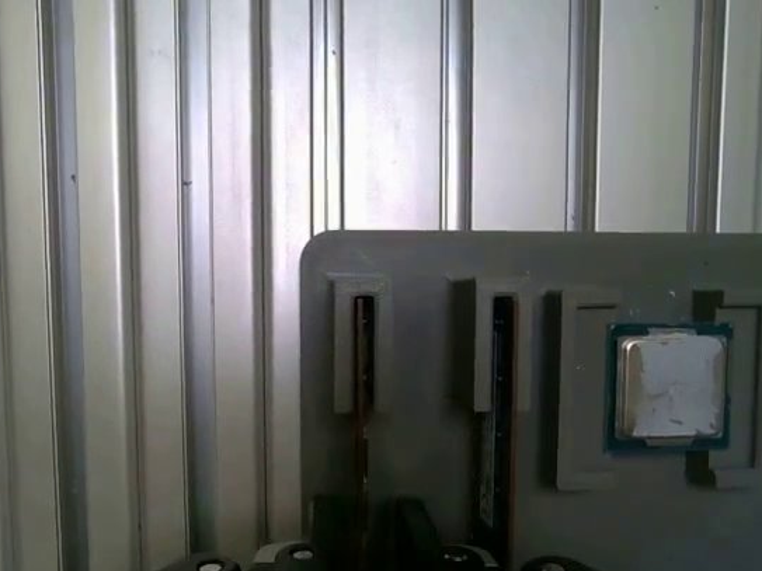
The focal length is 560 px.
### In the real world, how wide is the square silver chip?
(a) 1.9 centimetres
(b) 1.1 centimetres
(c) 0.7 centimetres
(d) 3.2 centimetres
d

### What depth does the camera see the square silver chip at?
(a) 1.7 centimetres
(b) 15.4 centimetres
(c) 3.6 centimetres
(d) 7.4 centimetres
b

